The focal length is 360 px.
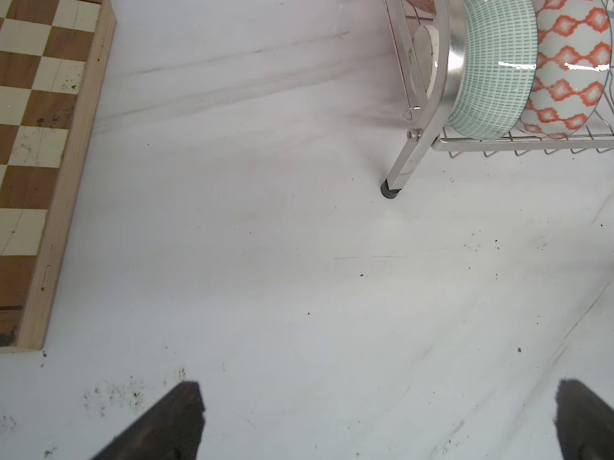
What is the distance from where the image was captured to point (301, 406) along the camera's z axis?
25.6 cm

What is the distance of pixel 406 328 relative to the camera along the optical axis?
27.8 centimetres

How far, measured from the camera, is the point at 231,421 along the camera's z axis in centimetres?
25.0

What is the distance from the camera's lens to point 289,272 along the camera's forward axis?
0.922 feet

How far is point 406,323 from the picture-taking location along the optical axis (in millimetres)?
280

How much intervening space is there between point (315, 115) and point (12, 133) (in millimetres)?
199

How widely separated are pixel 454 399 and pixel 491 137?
18.5 cm

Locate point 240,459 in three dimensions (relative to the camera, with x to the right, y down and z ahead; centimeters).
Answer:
(-3.6, 12.8, 24.4)

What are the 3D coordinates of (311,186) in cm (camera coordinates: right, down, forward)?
(0.6, -3.4, 30.4)

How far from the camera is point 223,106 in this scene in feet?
1.036

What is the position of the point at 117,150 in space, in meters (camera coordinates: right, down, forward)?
(-0.132, -0.055, 0.293)

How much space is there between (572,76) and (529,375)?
0.724 feet

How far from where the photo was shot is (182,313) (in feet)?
0.870

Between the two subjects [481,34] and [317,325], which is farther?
[317,325]

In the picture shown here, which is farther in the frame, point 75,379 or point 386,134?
point 386,134

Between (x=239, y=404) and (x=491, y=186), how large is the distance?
0.272m

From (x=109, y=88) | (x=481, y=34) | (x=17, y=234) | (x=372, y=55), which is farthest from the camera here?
(x=372, y=55)

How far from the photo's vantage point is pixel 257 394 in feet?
0.838

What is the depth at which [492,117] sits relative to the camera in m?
0.226

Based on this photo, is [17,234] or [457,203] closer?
[17,234]

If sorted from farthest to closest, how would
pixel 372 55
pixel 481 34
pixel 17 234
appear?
pixel 372 55
pixel 17 234
pixel 481 34

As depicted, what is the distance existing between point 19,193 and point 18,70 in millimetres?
83

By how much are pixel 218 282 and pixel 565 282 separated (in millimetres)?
303
